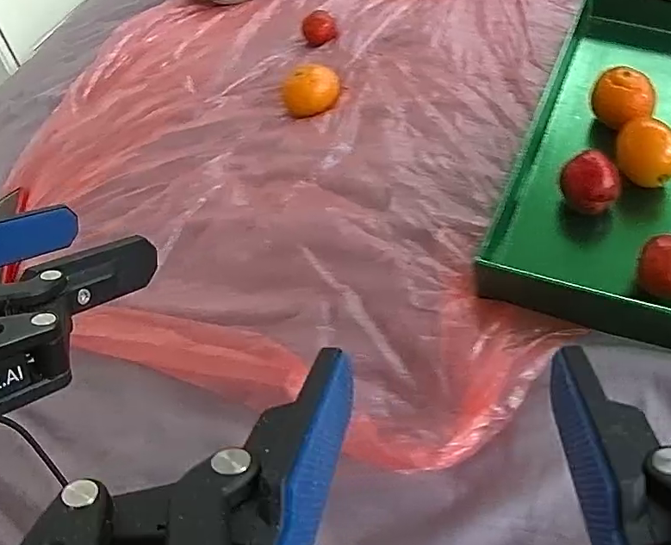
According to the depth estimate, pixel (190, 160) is 40.4 cm from the camera.
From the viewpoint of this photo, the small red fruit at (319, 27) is 45.3 cm away.
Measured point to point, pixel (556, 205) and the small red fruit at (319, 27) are 29.1 cm apart.
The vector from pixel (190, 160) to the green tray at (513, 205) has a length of 25.2 cm.
